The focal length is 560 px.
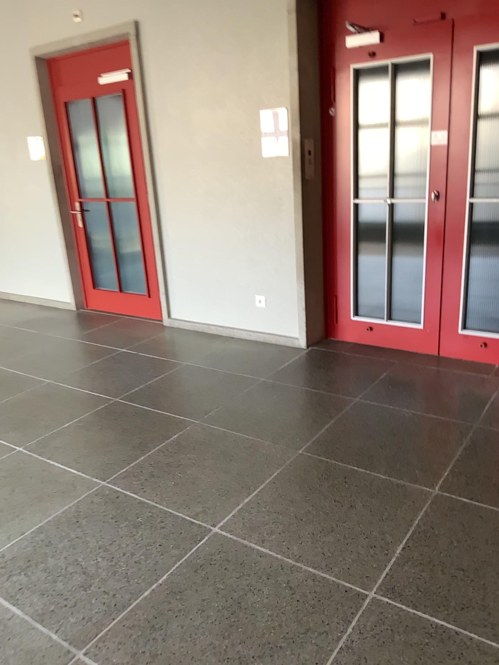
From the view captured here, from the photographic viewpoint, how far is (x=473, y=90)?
3.29 metres

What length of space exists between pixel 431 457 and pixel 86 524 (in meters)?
1.60

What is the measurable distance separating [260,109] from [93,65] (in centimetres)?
187

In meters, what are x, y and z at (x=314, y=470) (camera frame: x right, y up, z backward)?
(0.30, -0.66, -2.62)

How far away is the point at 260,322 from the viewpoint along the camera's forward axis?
14.5 ft

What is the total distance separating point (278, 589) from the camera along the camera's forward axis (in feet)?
6.27

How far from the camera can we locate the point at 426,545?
208cm

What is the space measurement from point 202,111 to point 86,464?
2.74m

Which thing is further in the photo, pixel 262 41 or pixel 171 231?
pixel 171 231

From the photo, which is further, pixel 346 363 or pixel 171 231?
pixel 171 231

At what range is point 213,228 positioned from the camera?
4.43 metres

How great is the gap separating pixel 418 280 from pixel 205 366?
1.62 meters

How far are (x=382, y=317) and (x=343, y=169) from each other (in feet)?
3.63

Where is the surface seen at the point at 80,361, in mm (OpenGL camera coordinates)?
(-1291, -232, -4215)

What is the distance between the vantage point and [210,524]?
228 centimetres

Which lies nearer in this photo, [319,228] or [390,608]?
[390,608]

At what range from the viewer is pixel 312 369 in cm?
380

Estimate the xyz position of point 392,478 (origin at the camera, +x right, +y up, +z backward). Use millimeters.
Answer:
(643, -668, -2514)

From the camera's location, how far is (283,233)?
4.07 m

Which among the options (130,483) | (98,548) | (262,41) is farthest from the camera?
(262,41)

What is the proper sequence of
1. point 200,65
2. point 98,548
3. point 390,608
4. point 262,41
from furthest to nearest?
1. point 200,65
2. point 262,41
3. point 98,548
4. point 390,608

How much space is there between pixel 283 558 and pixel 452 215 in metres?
2.48

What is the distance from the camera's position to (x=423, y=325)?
3887 millimetres
